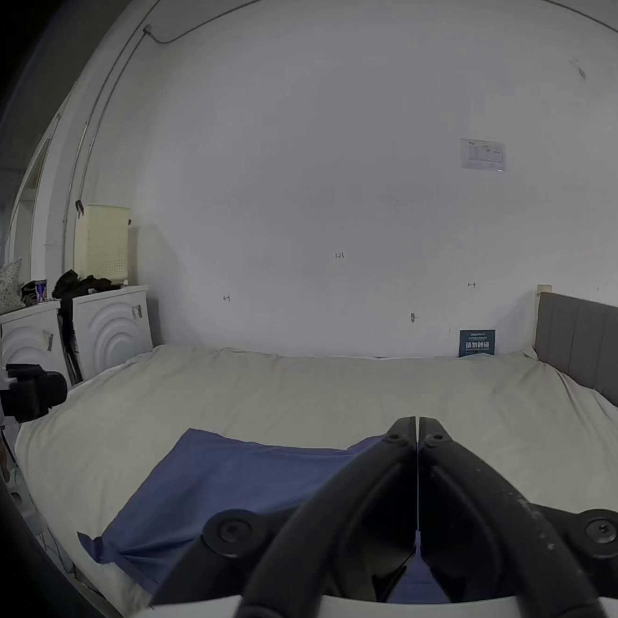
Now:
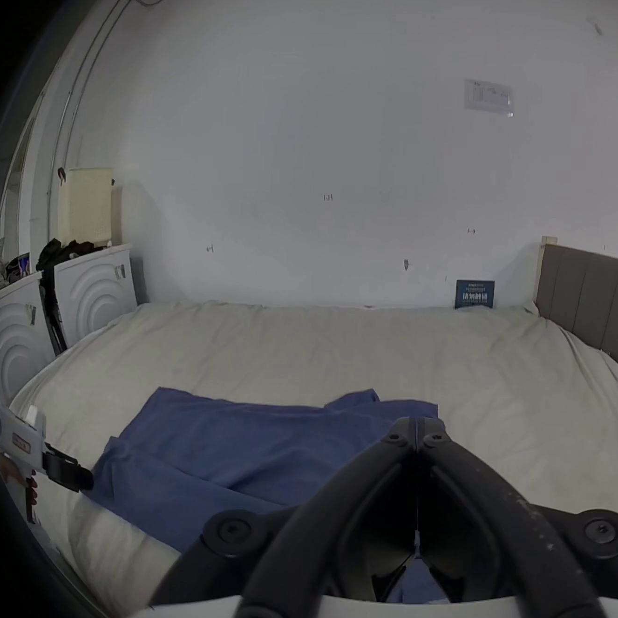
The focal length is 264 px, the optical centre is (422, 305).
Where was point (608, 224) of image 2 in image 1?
[600, 266]
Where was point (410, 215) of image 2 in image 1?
[415, 272]
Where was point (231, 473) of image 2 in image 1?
[268, 504]
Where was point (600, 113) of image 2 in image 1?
[587, 159]
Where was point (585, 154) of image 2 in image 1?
[574, 202]
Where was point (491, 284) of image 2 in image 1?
[492, 332]
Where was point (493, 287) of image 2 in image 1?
[494, 335]
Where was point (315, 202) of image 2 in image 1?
[327, 260]
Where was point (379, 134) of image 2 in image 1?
[384, 195]
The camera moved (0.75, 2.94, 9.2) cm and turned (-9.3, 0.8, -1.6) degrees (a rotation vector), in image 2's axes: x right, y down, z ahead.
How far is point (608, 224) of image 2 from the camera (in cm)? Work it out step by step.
Same point in image 1: (600, 266)
Lens distortion: too large to triangulate
Depth ≈ 111.4 cm
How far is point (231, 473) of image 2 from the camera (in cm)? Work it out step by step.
Same point in image 1: (268, 504)
Lens distortion: too large to triangulate
Depth ≈ 27.7 cm
